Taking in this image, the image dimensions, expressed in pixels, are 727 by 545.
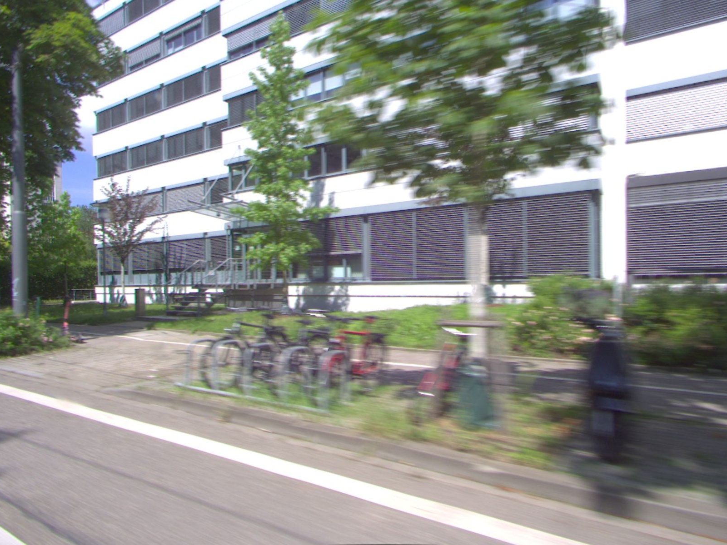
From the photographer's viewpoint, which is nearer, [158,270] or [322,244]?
[322,244]

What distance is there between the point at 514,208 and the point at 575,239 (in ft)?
7.22

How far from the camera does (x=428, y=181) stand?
5006mm

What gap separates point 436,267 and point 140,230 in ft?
59.3

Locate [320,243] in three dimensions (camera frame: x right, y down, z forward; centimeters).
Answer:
(-165, -108, 1733)

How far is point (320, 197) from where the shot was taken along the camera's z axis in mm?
18988

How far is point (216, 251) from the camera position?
2588 centimetres

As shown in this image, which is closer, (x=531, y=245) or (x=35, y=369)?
(x=35, y=369)

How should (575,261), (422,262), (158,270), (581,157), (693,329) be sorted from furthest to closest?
(158,270) > (422,262) > (575,261) > (693,329) > (581,157)

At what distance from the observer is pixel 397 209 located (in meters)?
16.9

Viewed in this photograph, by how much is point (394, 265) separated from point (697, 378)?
38.1 ft

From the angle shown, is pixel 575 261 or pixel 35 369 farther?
pixel 575 261

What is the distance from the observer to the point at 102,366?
8578 millimetres

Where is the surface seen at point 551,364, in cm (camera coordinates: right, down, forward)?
(325, 152, 752)

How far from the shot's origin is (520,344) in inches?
334

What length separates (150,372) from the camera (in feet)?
26.0

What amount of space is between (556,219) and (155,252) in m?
25.2

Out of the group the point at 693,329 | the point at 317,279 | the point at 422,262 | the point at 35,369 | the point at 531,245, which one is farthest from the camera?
the point at 317,279

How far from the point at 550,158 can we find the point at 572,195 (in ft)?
32.8

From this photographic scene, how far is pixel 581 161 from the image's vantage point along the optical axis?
4.95 metres

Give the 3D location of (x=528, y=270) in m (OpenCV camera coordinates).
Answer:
(5.36, -0.08, 14.25)

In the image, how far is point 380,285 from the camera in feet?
56.9

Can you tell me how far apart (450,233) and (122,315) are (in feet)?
44.9
